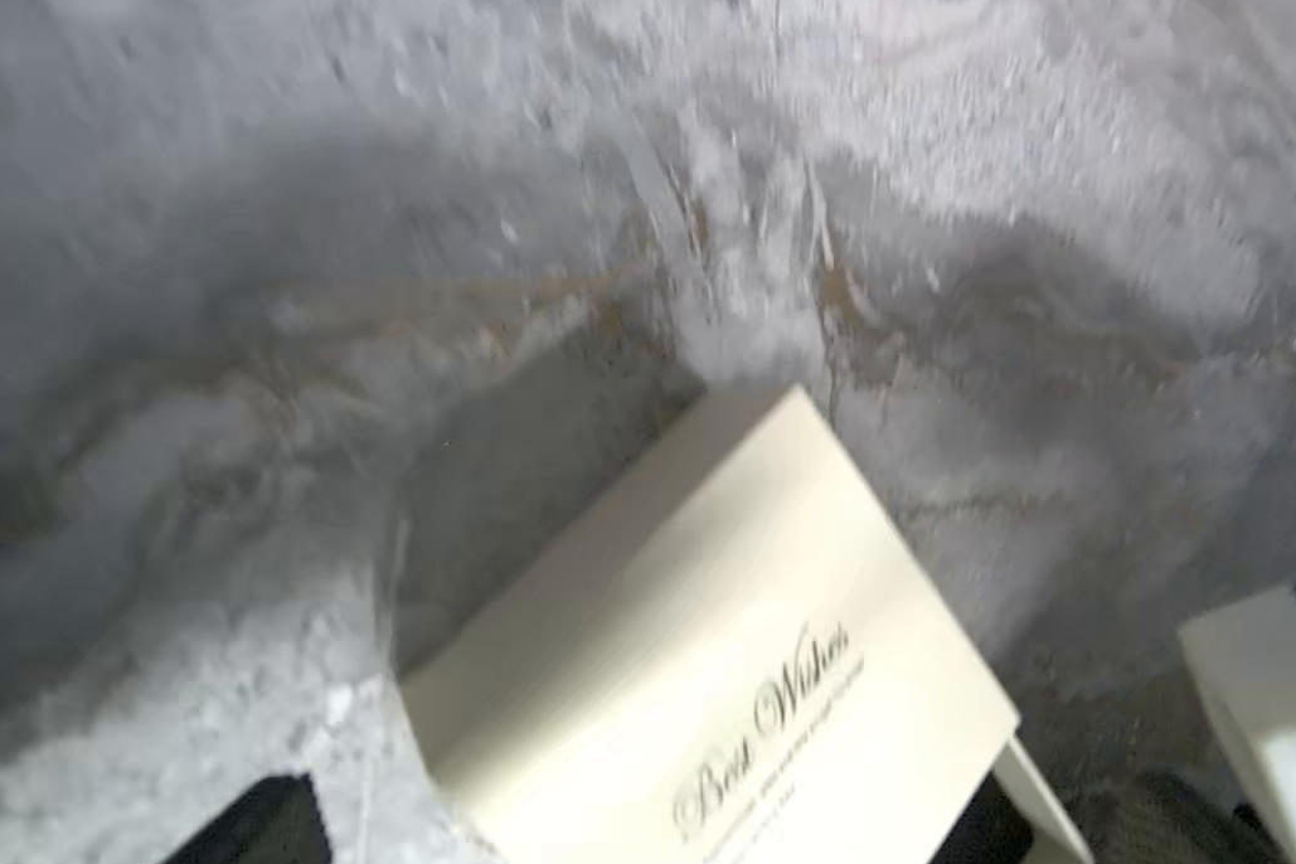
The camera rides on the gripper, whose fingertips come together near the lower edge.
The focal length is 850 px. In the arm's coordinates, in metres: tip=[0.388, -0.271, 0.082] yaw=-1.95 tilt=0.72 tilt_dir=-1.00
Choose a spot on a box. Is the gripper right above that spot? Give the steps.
Box: at (713, 722)
Where the gripper would land: (618, 728)
Offset right in the image ≈ 0.017 m
Offset up in the image ≈ -0.001 m
Image right, in the arm's axes = (cos(yaw), sin(yaw)) = (cos(-1.95), sin(-1.95)) = (-0.370, -0.929)
Image up, in the arm's axes = (-sin(yaw), cos(yaw)) = (0.929, -0.370)
Move = offset right × image right + offset up × image up = 0.017 × (-0.370, -0.929) + (-0.001) × (0.929, -0.370) = (-0.007, -0.015) m
Target = tip + move = (0.388, -0.271) + (-0.007, -0.015) = (0.381, -0.286) m
Length of the move = √((-0.007)² + (-0.015)²) = 0.017 m
Lined up (within 0.02 m)? 0.017 < 0.02, so yes
